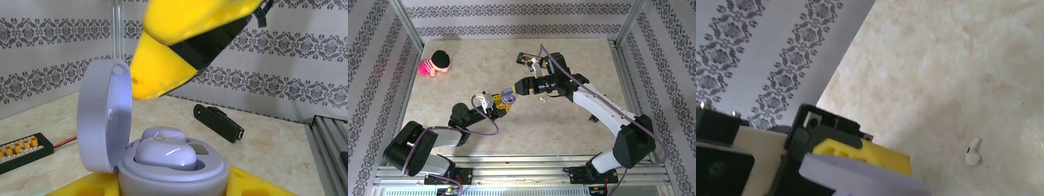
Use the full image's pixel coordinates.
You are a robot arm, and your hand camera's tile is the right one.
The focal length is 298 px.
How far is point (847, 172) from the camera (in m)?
0.107
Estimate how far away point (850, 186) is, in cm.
10.5
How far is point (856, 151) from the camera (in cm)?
16.0
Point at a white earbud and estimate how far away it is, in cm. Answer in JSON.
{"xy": [974, 152], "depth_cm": 35.0}
